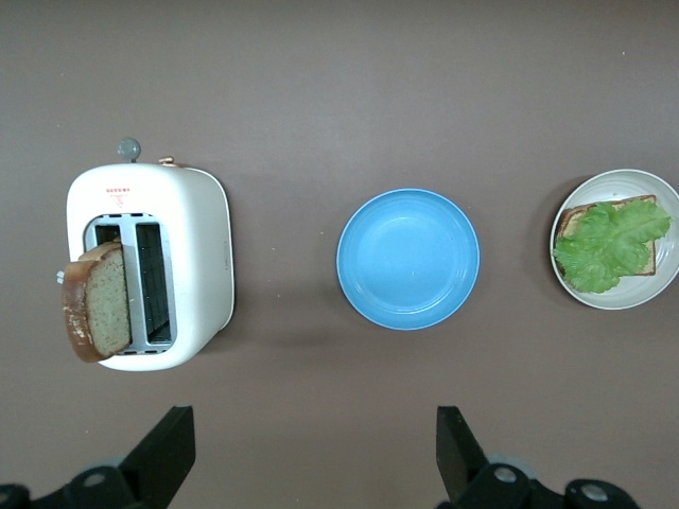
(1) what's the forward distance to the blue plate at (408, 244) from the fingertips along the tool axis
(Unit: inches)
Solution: Roughly 16.7 inches.
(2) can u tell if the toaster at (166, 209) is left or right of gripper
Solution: Left.
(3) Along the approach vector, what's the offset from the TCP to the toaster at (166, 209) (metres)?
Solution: Roughly 0.262 metres.
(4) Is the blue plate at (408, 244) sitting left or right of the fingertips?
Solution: Right.
